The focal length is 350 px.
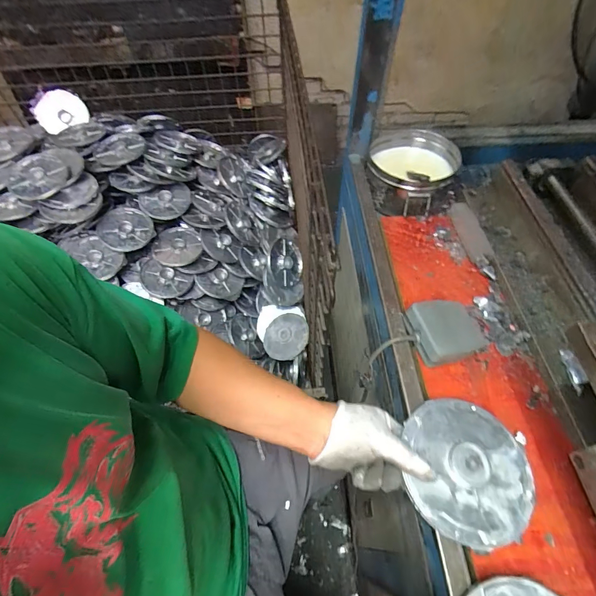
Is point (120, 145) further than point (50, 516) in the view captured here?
Yes

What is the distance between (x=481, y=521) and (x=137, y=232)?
93.8 cm

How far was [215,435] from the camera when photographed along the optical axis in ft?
1.608

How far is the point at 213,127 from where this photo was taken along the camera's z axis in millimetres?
1290

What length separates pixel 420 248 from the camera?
572 millimetres

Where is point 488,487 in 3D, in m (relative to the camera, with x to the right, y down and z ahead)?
(0.194, 0.194, 0.358)

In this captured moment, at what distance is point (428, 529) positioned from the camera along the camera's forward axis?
362mm

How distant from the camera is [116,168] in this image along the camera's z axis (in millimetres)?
952

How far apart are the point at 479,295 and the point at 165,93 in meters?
1.239

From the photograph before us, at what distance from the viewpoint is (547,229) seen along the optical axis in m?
0.501

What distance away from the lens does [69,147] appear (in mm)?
929

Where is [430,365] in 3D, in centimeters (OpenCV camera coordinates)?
(17.0, 8.7, 45.1)

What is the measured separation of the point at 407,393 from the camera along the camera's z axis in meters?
0.426

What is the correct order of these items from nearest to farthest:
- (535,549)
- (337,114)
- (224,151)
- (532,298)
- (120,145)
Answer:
1. (535,549)
2. (532,298)
3. (120,145)
4. (224,151)
5. (337,114)

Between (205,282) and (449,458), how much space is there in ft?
2.519

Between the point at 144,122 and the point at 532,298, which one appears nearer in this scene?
the point at 532,298

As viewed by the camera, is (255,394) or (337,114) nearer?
(255,394)

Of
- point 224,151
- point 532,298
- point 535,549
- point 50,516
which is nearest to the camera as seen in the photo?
point 50,516

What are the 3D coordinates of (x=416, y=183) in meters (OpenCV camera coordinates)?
(0.195, -0.188, 0.575)

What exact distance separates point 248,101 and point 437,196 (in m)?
0.881

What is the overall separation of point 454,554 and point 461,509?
41 millimetres

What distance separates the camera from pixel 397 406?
0.459 meters

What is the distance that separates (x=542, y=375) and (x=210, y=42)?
4.331ft
